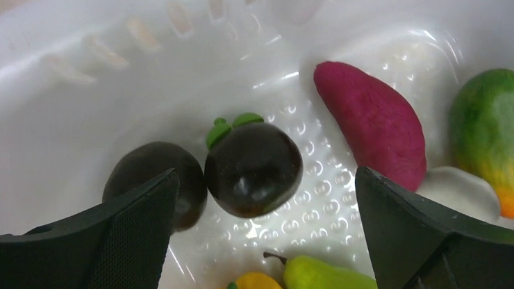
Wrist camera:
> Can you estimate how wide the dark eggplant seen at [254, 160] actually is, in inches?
about 2.4 inches
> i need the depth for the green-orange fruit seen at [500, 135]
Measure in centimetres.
about 20.1 centimetres
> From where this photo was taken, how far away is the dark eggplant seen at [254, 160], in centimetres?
about 17.7 centimetres
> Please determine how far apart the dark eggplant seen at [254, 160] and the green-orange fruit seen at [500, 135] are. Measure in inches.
about 6.6 inches
